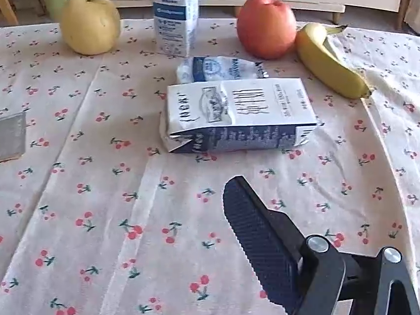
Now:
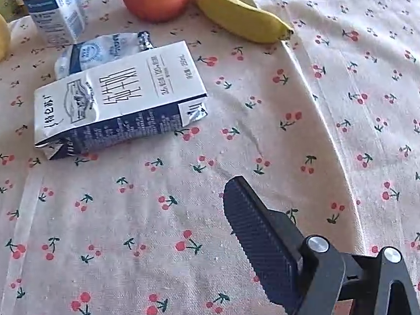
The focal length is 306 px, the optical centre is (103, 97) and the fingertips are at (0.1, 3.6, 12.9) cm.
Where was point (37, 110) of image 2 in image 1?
[172, 104]
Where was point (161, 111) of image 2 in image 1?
[283, 129]
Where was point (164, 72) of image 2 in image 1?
[286, 99]
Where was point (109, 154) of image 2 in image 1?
[227, 157]
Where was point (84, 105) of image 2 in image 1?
[220, 109]
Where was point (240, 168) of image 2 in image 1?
[332, 188]
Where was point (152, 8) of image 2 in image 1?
[265, 44]
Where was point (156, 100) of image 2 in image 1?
[281, 119]
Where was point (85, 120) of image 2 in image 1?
[222, 122]
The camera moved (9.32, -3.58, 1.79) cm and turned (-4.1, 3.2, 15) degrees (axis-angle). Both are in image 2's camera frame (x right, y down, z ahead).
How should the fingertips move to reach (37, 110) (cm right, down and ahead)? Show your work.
In image 1: (172, 104)
Lens distortion: small
Without the rotation = (172, 104) rotated by (4.1, -3.2, -15) degrees = (151, 67)
Parallax in x = 151 - 37 = 114 px
Pixels from centre = 151 - 103 = 48 px
Depth = (focal length · move right - pixels from centre · move ahead) / parallax = (306 · 9.32 - 48 · 1.79) / 114 = (2851.92 - 85.92) / 114 = 2766 / 114 = 24.3 cm
Right of the camera = (x - centre x) · depth / focal length = (37 - 103) · 24.3 / 306 = -5.2 cm
Down from the camera = (y - centre y) · depth / focal length = (110 - 97) · 24.3 / 306 = 1.0 cm
Offset = (right, down, depth) - fingertips = (-5.2, 1.0, 24.3) - (0.1, 3.6, 12.9) = (-5.3, -2.6, 11.4) cm
If I closed now, would that point be between the fingertips? no
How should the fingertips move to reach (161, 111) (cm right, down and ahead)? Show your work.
In image 1: (283, 129)
Lens distortion: too large to triangulate
Estimated depth ≈ 20.3 cm
Right of the camera = (x - centre x) · depth / focal length = (161 - 103) · 20.3 / 306 = 3.8 cm
Down from the camera = (y - centre y) · depth / focal length = (111 - 97) · 20.3 / 306 = 0.9 cm
Offset = (right, down, depth) - fingertips = (3.8, 0.9, 20.3) - (0.1, 3.6, 12.9) = (3.7, -2.7, 7.4) cm
If I closed now, would that point be between the fingertips? no
